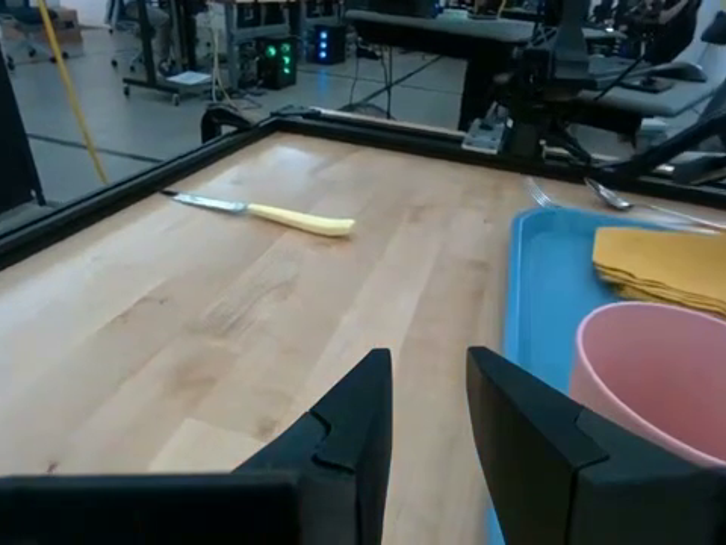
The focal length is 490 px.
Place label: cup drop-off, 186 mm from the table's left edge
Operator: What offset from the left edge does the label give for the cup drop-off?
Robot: The label puts the cup drop-off 186 mm from the table's left edge.
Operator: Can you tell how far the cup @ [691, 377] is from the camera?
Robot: 18.7 cm
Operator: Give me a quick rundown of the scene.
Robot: A dark two-fingered gripper is over a light wooden tabletop with a black raised edge. A knife lies by itself toward the far left, and a blue tray on the right has a pink cup, folded yellow cloth and some silverware on or near it. Behind the table is a lab-like room with other work surfaces and equipment.
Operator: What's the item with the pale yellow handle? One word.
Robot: Knife
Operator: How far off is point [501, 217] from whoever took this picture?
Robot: 53.3 cm
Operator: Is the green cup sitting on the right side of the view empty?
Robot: The cup on the right is pink, not green, and no contents are visible in it.
